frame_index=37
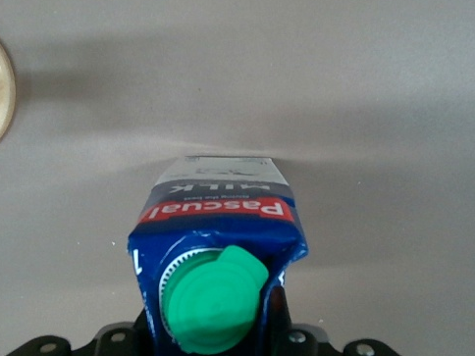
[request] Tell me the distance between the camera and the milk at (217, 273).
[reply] 11.2 cm
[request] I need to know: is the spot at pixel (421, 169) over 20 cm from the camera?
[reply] Yes
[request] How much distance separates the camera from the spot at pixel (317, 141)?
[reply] 31.2 cm
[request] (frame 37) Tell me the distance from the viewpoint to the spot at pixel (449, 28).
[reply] 29.6 cm
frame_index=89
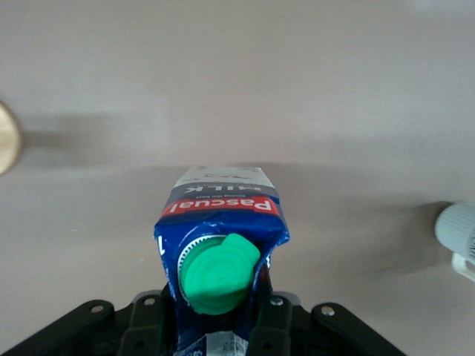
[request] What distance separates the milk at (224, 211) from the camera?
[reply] 12.5 cm
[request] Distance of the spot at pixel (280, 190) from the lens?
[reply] 43.8 cm
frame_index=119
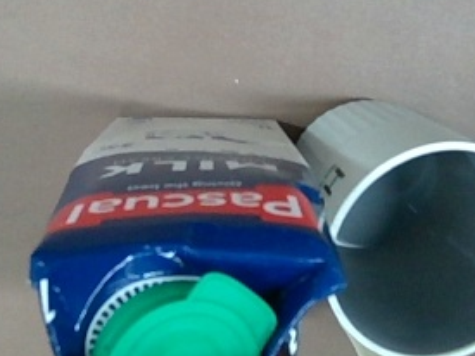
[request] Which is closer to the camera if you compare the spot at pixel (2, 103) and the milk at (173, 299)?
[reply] The milk at (173, 299)
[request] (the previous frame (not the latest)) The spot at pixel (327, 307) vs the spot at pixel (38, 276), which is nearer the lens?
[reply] The spot at pixel (327, 307)
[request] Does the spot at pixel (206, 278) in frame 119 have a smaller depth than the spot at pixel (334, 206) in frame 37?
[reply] Yes
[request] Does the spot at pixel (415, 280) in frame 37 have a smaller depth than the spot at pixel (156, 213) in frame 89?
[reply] Yes
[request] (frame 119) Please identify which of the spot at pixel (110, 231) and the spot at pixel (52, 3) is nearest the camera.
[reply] The spot at pixel (110, 231)
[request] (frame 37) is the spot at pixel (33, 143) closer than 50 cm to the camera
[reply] Yes
